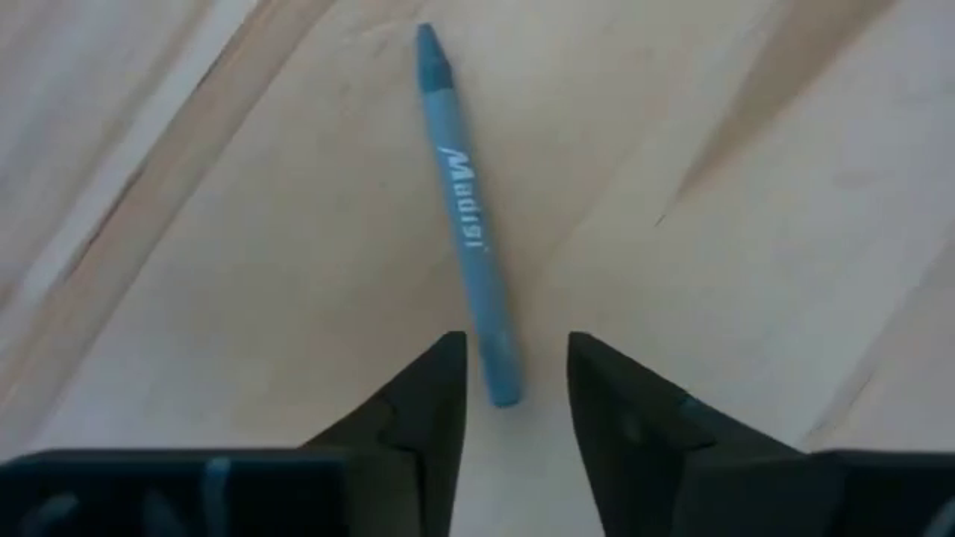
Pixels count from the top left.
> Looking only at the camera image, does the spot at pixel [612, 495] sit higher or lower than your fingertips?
The spot at pixel [612, 495] is lower in the camera image.
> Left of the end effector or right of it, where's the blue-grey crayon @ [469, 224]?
I'm going with left.
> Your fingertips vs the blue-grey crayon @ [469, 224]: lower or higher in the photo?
The fingertips are lower in the photo.
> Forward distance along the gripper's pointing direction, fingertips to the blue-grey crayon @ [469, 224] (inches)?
I'd say 0.5 inches.
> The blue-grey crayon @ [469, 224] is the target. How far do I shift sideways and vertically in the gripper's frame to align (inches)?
It's 0.5 inches left and 1.1 inches up in the gripper's frame.
